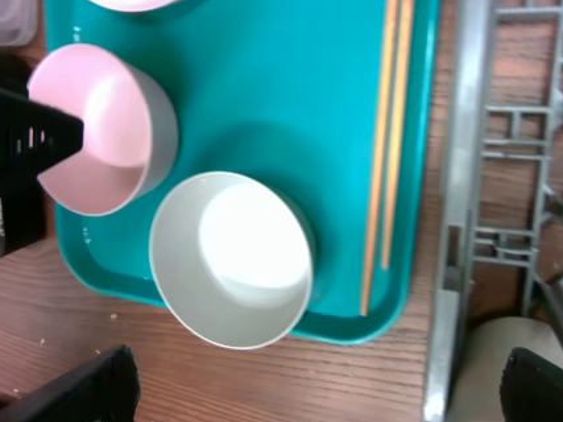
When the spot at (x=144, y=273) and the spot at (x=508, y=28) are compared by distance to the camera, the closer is the spot at (x=508, y=28).
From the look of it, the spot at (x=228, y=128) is thirty-two centimetres from the camera.
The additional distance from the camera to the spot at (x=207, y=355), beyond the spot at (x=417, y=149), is eleven centimetres.
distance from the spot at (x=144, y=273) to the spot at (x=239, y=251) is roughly ten centimetres
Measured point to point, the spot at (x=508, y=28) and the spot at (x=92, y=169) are thirty-two centimetres apart.
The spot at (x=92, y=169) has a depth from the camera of thirty-six centimetres.
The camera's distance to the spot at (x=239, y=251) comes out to thirty-three centimetres.
